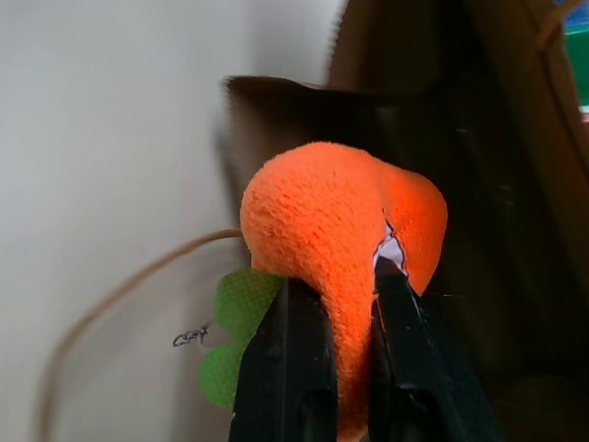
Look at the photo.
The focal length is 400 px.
the spot at pixel 309,247 further from lens than the spot at pixel 15,386
Reply YES or NO.
=> NO
Which sits closer to the camera, the spot at pixel 328,250 or the spot at pixel 431,204, in this frame? Reply in plain English.
=> Of the spot at pixel 431,204 and the spot at pixel 328,250, the one nearer the lens is the spot at pixel 328,250.
Check whether the distance from the camera to the spot at pixel 365,421 is below 6 in. Reply YES or NO.
=> YES
From where this photo was taken, how far away is the spot at pixel 338,181? [inches] Reply in plain English.
=> From the viewpoint of this photo, the spot at pixel 338,181 is 3.2 in away.
